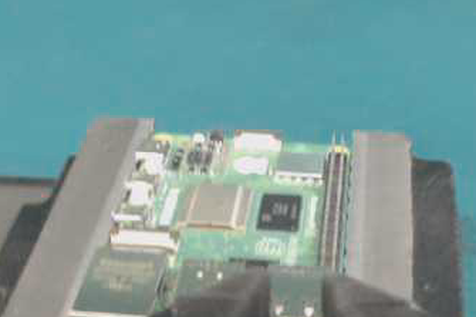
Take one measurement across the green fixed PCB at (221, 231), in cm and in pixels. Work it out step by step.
Physical size ≈ 5.8 cm
Edges: (110, 235), (343, 228)
Apparent size = √((343 - 110)² + (235 - 228)²) = 233 px
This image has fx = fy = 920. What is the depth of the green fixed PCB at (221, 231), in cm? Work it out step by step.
Depth = focal length × physical size / apparent size = 920 × 5.8 / 233 = 22.9 cm
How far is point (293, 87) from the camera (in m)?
0.403
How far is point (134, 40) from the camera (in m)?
0.434
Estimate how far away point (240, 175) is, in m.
0.251
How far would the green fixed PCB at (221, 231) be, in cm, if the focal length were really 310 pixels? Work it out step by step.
Depth = focal length × physical size / apparent size = 310 × 5.8 / 233 = 7.7 cm
